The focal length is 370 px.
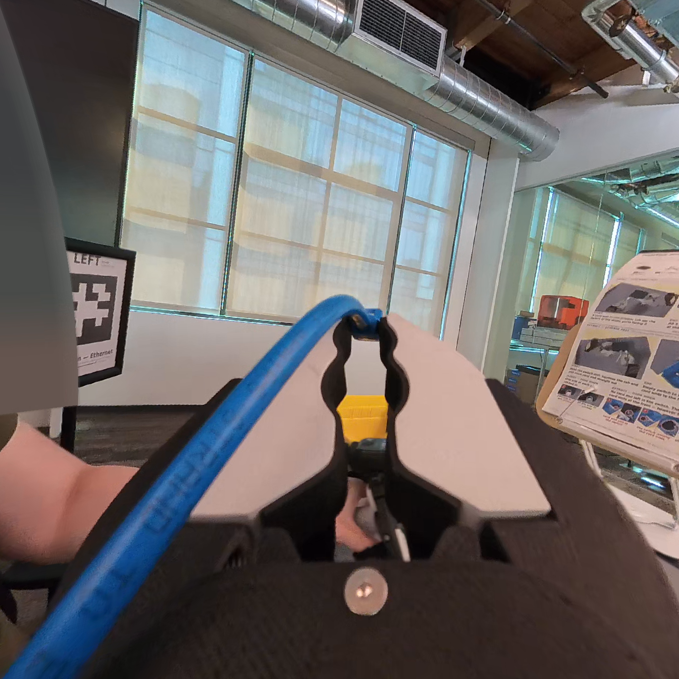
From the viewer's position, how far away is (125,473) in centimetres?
43.9

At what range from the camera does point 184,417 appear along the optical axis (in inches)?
110.68

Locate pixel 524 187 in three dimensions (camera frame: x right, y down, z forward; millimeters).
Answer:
(1856, -1513, 3473)

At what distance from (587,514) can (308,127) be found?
11.639 feet

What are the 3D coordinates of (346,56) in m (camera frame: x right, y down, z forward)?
(0.065, -1.902, 2.442)

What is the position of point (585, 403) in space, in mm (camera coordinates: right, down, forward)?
(461, 120, 643)

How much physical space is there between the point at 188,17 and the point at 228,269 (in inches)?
68.25

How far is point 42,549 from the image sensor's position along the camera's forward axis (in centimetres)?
39.0

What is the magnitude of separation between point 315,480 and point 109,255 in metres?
0.964

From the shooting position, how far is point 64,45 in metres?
1.230

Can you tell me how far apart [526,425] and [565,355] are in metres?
0.769

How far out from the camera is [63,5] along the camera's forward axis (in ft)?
3.982

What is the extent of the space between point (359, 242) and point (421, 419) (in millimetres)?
3495

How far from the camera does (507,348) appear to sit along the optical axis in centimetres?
381.2

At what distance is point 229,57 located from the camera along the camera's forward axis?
2.792 m

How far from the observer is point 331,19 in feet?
7.380

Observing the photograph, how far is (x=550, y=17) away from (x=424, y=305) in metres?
2.564

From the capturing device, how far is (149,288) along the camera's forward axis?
9.184 ft
